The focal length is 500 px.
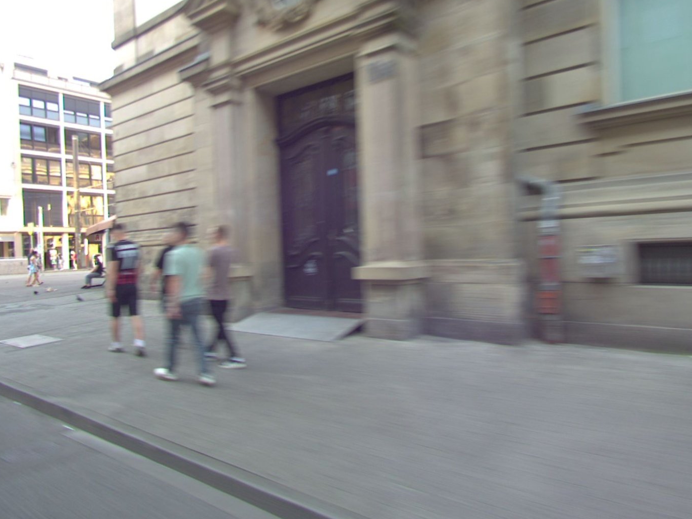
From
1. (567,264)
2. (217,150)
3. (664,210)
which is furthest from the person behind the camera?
(217,150)

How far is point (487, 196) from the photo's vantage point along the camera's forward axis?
654 cm

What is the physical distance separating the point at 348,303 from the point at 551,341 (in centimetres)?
322

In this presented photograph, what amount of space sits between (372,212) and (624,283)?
3.20 meters

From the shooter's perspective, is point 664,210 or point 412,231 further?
point 412,231

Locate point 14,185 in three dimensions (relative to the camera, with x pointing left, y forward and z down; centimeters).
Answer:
(3252, 4775, -711)

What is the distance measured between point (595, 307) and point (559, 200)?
1.33 metres

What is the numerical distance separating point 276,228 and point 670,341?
6.10 metres

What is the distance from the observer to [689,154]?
5.85 meters

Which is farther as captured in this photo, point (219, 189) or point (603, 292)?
point (219, 189)

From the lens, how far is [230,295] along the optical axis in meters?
5.84

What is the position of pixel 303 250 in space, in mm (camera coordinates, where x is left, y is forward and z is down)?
(765, 9000, -152)

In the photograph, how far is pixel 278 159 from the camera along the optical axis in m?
9.21

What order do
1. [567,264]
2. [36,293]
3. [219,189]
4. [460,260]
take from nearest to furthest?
[567,264] < [460,260] < [219,189] < [36,293]

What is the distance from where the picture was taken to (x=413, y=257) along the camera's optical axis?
22.9 ft

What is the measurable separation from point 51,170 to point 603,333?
196ft

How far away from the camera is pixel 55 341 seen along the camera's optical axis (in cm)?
838

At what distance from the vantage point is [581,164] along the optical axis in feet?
21.1

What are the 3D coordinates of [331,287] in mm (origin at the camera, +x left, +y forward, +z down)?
(250, 8546, 460)

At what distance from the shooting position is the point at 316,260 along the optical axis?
8744 millimetres

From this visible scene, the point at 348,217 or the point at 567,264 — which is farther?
the point at 348,217

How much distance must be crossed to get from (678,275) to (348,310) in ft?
14.8

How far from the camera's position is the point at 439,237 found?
699 centimetres
